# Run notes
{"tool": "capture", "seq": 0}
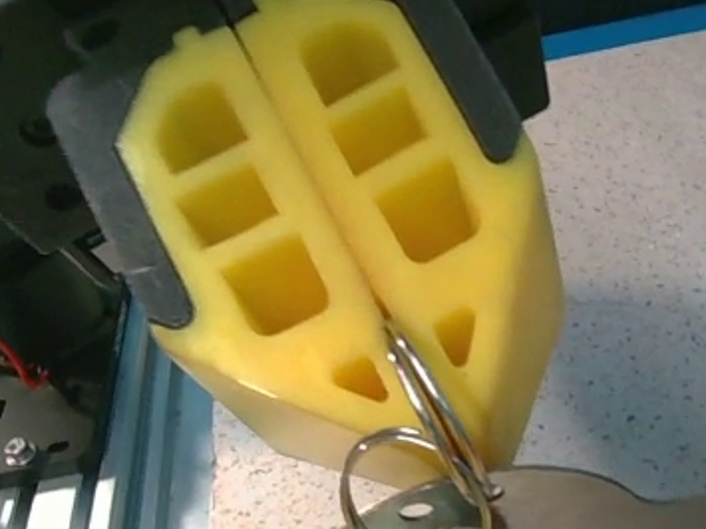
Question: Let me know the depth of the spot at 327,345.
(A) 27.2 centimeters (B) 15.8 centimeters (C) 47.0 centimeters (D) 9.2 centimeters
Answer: (D)

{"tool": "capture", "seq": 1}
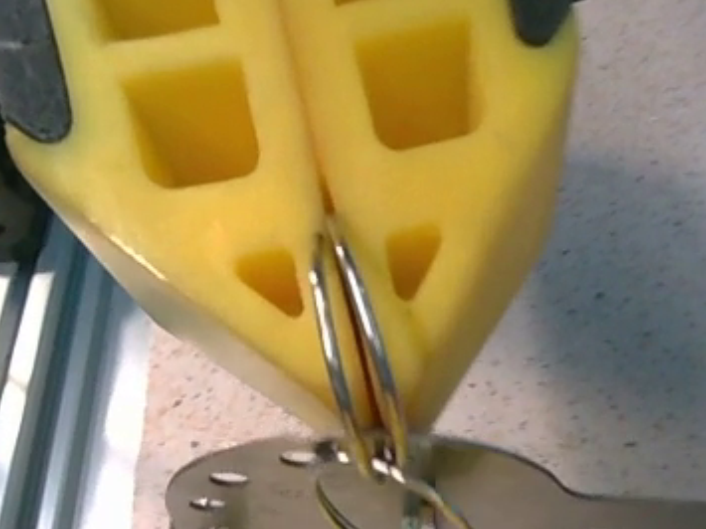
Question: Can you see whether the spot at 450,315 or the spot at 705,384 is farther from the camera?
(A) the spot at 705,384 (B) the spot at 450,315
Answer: (A)

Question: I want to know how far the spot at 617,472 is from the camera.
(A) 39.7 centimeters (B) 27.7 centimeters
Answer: (B)

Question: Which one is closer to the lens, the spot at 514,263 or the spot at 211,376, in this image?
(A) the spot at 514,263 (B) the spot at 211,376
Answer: (A)

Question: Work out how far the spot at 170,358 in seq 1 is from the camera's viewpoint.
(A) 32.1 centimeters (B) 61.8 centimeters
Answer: (A)

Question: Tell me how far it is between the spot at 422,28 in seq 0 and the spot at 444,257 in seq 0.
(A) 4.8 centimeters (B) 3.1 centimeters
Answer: (B)

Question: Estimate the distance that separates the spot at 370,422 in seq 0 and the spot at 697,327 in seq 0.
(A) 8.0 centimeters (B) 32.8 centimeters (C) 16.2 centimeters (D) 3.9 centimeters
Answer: (B)

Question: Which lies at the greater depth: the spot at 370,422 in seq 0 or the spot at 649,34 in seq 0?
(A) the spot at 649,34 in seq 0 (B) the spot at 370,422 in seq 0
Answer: (A)

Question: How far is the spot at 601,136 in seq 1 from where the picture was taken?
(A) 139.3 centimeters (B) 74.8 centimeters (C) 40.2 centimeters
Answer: (C)

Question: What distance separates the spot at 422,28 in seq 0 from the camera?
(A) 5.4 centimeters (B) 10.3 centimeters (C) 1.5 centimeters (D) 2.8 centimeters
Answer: (B)

